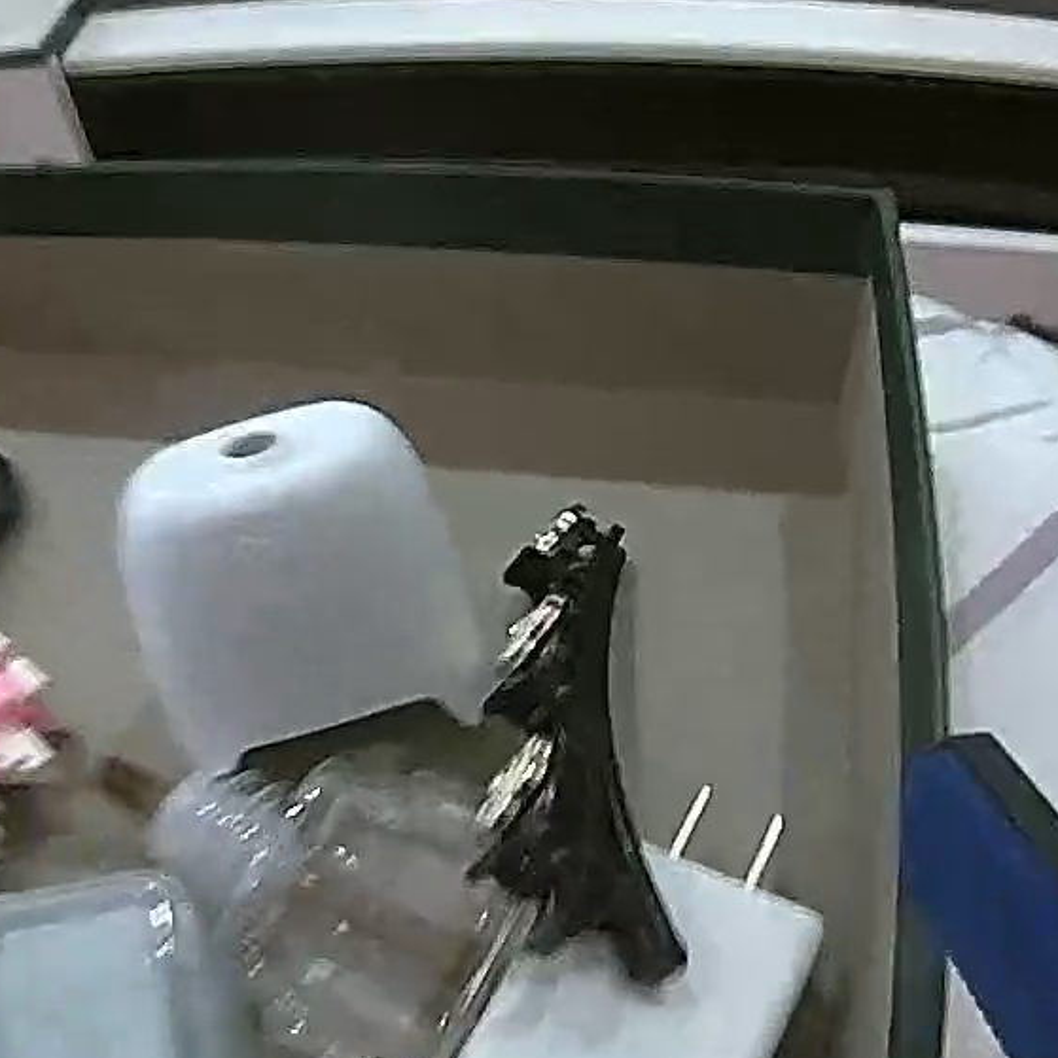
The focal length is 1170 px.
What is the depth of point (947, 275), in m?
0.951
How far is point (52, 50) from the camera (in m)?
0.998
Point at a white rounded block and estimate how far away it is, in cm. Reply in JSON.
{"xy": [288, 557], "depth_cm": 16.8}
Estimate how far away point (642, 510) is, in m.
0.226
